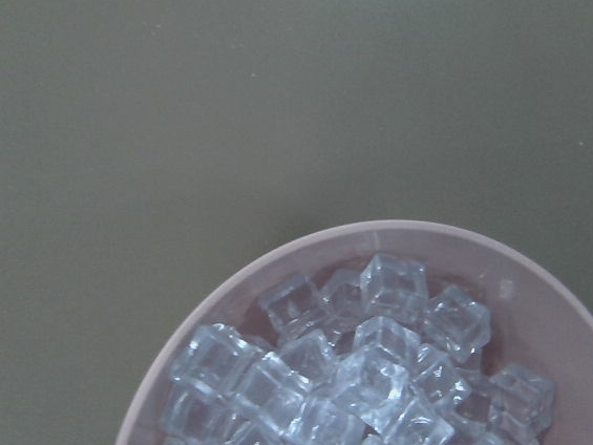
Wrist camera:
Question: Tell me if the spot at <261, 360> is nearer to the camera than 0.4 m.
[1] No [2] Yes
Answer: [2]

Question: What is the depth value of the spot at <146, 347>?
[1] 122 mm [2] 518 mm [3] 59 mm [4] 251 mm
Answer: [4]

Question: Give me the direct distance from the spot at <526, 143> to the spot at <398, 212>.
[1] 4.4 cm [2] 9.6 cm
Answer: [2]

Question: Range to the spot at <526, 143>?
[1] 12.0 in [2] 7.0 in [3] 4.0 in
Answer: [1]

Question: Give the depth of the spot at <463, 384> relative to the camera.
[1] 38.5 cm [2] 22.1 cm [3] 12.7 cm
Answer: [2]

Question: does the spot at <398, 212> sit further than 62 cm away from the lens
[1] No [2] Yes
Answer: [1]

